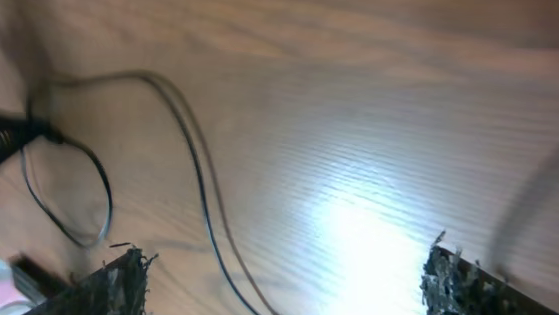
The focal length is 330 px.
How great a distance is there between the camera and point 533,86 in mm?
159

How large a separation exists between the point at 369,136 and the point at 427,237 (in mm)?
73

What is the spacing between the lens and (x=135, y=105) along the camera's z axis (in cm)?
31.9

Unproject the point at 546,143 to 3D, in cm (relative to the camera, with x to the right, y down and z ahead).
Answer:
(13.4, -0.7, 16.1)

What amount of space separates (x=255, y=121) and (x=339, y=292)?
14.5 centimetres

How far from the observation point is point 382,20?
0.187 meters

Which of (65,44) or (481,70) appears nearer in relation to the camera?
(481,70)

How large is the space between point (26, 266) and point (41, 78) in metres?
0.357

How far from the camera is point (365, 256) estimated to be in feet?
0.746

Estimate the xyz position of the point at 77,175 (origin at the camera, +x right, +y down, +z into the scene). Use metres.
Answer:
(-0.256, 0.023, 0.408)

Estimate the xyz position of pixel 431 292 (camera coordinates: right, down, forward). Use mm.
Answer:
(42, 37, 89)

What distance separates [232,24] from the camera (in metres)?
0.240

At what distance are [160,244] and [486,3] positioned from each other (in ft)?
1.132

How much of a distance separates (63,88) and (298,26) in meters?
0.314

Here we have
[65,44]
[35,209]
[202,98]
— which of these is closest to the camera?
[202,98]

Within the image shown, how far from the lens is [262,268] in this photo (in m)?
0.281

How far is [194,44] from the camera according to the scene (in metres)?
0.263

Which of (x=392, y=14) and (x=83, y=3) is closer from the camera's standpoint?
(x=392, y=14)

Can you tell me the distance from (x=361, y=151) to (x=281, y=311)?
16.3cm

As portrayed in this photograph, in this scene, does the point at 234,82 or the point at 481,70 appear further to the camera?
the point at 234,82

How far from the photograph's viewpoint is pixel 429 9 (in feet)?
0.571

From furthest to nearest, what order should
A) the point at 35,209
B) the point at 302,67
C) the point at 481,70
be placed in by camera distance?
1. the point at 35,209
2. the point at 302,67
3. the point at 481,70

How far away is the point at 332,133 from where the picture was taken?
0.719 ft
